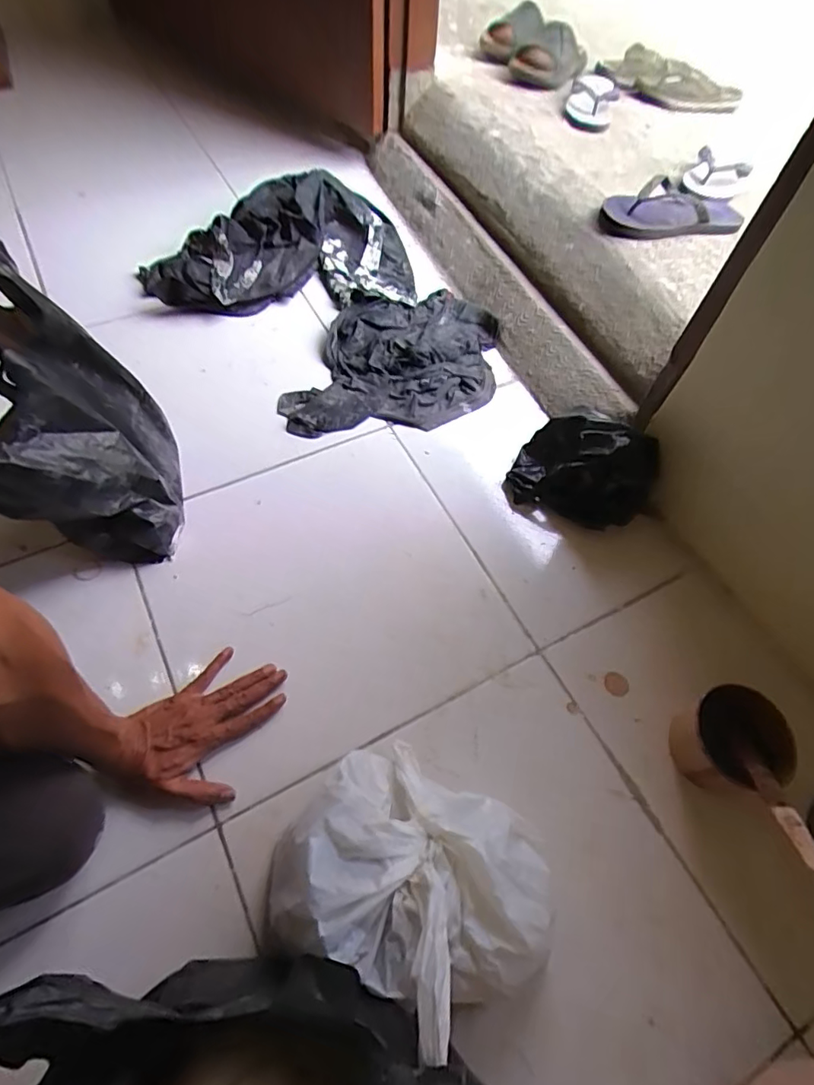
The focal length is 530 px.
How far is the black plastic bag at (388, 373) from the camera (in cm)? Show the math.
Edges: (278, 399), (496, 385)
True size: about 35.8 cm
Apparent size = sqrt((496 - 278)^2 + (399 - 385)^2) = 218 px
Distance from the camera = focal length * true size / apparent size = 530 * 35.8 / 218 = 87.0 cm
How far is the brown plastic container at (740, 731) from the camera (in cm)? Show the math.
Edges: (668, 738), (795, 738)
True size: about 13.4 cm
Apparent size = 795 - 668 = 127 px
Distance from the camera = focal length * true size / apparent size = 530 * 13.4 / 127 = 55.9 cm
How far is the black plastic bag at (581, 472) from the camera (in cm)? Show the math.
Edges: (521, 446), (654, 490)
True size: about 19.3 cm
Apparent size = sqrt((654 - 521)^2 + (490 - 446)^2) = 140 px
Distance from the camera = focal length * true size / apparent size = 530 * 19.3 / 140 = 73.1 cm
